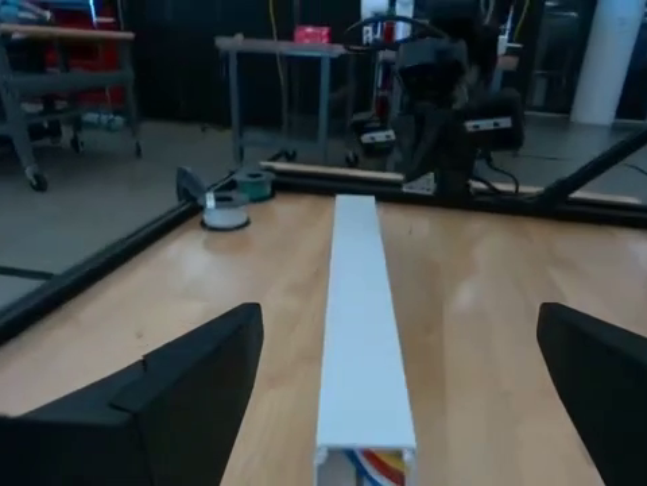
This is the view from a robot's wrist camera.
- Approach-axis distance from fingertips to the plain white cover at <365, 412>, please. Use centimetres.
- That'd be 9.4 centimetres.
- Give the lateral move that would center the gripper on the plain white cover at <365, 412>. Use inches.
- Looks like 0.4 inches to the left.
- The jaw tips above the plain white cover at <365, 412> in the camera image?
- Yes.
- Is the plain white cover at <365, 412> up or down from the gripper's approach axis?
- Move down.
